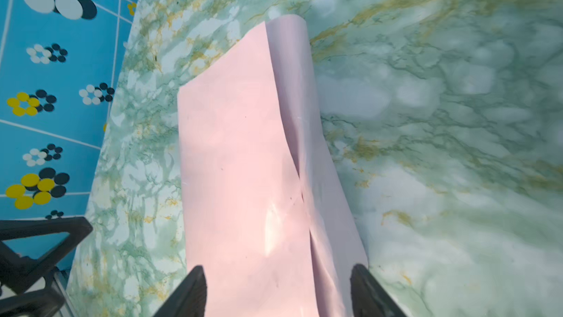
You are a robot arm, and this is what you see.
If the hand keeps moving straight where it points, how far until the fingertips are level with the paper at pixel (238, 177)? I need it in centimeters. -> 9.0cm
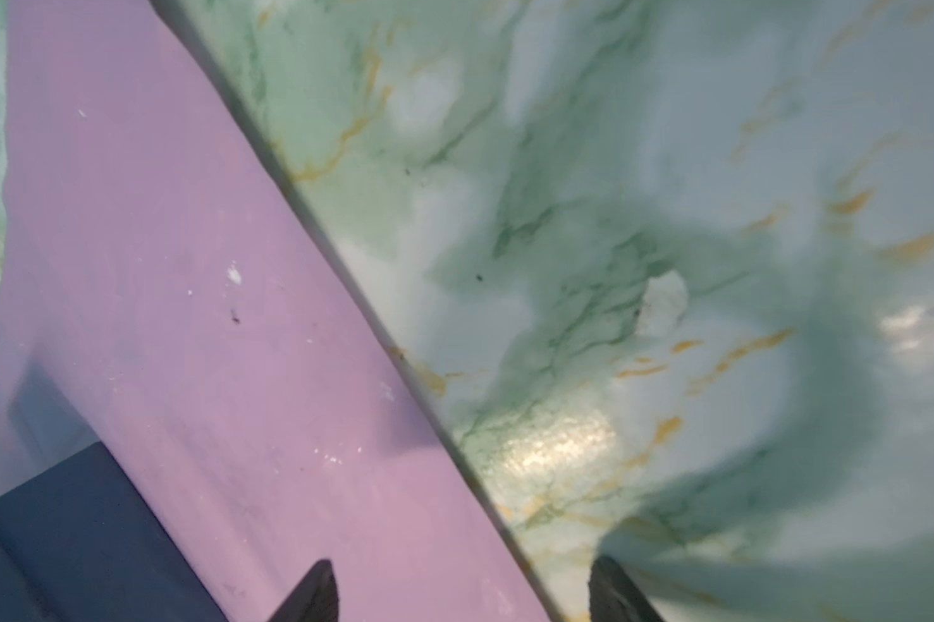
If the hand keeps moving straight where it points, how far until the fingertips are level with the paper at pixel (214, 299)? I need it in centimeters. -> 5.6cm
